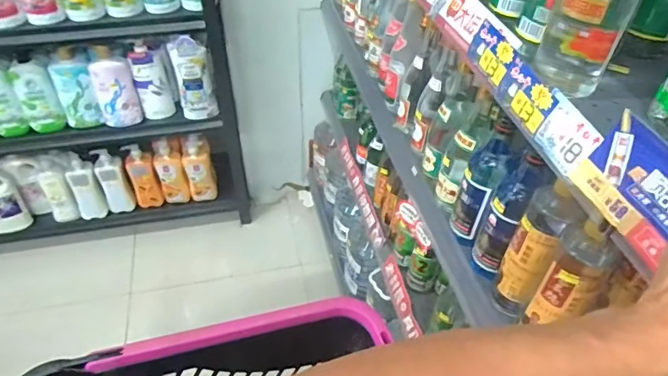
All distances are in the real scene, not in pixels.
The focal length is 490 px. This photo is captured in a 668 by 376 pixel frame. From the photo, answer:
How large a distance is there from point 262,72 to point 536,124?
1.235 m

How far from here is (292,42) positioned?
1.566 meters

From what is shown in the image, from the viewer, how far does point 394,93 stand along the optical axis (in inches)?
40.35

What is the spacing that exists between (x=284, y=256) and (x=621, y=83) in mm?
1498

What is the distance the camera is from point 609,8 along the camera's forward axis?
455 mm

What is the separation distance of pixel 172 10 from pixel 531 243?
3.649ft

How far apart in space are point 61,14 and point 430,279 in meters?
1.119

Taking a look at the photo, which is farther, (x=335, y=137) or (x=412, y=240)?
(x=335, y=137)

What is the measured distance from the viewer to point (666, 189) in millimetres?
382

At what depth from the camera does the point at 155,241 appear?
185.3 centimetres

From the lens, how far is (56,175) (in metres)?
1.609

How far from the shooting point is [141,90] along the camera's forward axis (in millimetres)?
1456

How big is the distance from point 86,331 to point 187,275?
1.327ft

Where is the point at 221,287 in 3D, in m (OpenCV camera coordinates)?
(-0.401, 0.356, 1.747)

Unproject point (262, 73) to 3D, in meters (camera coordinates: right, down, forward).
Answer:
(-0.238, -0.381, 1.624)

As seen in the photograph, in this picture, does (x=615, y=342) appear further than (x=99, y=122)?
No

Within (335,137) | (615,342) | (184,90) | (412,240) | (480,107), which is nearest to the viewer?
(615,342)

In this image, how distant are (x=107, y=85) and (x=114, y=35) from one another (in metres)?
0.141

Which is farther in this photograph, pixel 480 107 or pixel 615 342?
pixel 480 107

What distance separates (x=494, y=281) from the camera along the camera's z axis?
732 mm

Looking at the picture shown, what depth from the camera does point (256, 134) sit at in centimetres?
178.0

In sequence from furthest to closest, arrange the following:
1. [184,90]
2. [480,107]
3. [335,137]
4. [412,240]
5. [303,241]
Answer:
[303,241] → [335,137] → [184,90] → [412,240] → [480,107]

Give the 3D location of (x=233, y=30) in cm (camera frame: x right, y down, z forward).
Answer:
(-29.6, -46.5, 144.0)
